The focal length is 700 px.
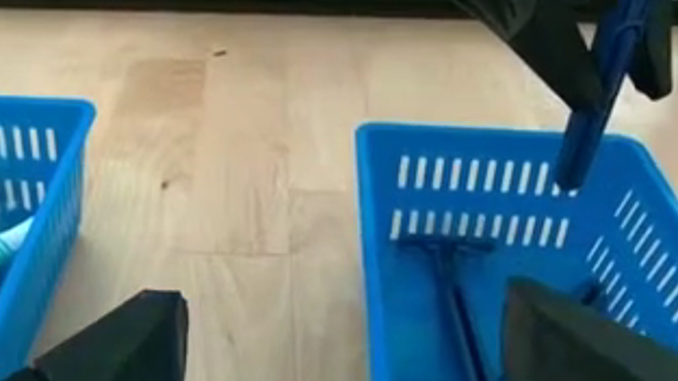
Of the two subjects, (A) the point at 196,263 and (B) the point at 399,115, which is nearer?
(A) the point at 196,263

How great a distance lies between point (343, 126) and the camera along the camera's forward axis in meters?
0.380

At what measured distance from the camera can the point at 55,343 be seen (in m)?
0.252

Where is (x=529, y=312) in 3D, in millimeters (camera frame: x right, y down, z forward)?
(26, 17, 98)

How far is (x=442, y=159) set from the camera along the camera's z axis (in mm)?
282

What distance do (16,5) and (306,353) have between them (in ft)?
1.128

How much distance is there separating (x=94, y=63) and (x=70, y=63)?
1.4 cm

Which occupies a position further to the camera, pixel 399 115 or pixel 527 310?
pixel 399 115

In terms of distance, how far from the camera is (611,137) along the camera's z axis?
28.5cm

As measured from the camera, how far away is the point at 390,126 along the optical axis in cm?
27.4

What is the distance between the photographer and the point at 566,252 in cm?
30.3

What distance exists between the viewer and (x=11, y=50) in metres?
0.415

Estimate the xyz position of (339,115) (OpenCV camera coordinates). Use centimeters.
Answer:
(-0.1, -4.1, 38.7)

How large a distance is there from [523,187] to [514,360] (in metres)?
0.196

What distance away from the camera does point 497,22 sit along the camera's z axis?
0.223 meters

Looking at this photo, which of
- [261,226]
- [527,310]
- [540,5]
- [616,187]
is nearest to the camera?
[527,310]

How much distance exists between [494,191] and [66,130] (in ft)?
0.580

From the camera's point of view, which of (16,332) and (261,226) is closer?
(16,332)

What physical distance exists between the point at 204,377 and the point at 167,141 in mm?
148

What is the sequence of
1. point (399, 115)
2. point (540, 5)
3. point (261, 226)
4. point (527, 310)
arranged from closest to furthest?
point (527, 310), point (540, 5), point (261, 226), point (399, 115)

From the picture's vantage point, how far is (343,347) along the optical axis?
0.264m

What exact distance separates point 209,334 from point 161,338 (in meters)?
0.183

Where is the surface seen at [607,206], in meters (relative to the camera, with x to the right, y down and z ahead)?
(0.105, 0.006, 0.288)
